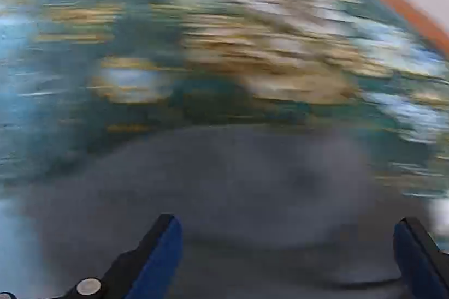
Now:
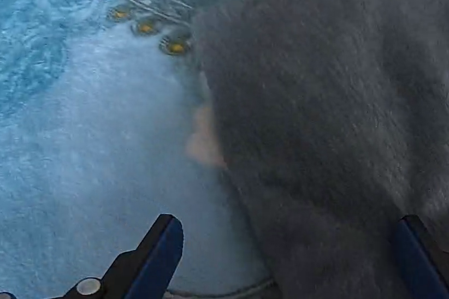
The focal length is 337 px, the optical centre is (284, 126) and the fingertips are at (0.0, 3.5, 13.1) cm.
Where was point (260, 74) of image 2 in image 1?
[72, 239]
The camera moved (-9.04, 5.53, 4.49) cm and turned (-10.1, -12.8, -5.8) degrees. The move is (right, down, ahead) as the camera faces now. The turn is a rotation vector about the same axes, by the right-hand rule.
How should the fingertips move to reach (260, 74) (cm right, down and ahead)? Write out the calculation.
Same point in image 1: (72, 239)
Lens distortion: too large to triangulate
Depth ≈ 15.1 cm
Right of the camera = (x - centre x) * depth / focal length = (260 - 284) * 15.1 / 337 = -1.1 cm
Down from the camera = (y - centre y) * depth / focal length = (74 - 126) * 15.1 / 337 = -2.3 cm
From the fingertips = (right, down, depth) - fingertips = (-1.1, -2.3, 15.1) - (0.0, 3.5, 13.1) = (-1.1, -5.8, 2.0) cm
Would closing now pinch that exact spot? no
